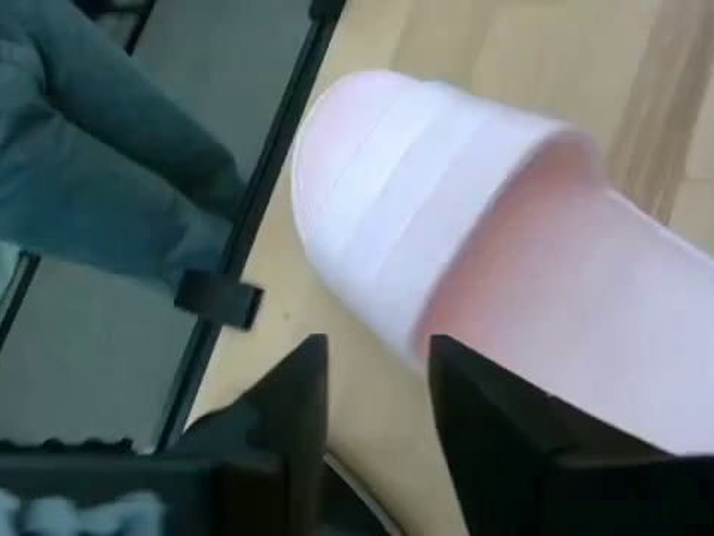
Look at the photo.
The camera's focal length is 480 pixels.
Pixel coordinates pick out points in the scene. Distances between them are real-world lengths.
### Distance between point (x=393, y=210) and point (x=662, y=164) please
Around 10.7 cm

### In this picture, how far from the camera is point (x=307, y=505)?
Around 7.4 cm

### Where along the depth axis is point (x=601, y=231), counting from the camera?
Around 16.7 cm

